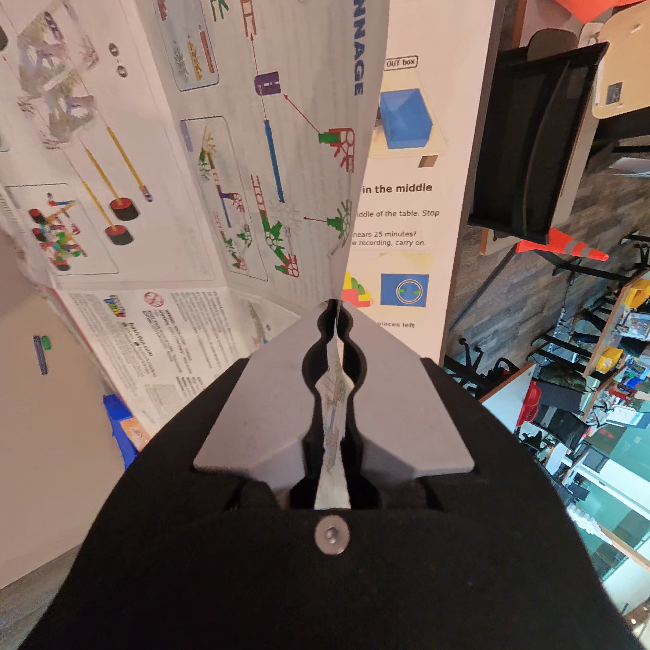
Would you say the card at <406, 207> is behind the sheet at <250, 131>, depth-wise, from the camera's view? True or false?
True
What depth does the camera see the spot at <240, 203> at, in inches? A rough figure will do. Don't use digits.
Seven inches
Determine the distance from the card at <406, 207> to the sheet at <250, 131>. (Unit: inches) A rough figure will do. Don't use digits.
Four inches
Which of the spot at <344, 97> and the spot at <548, 387> is the camera farther from?
The spot at <548, 387>
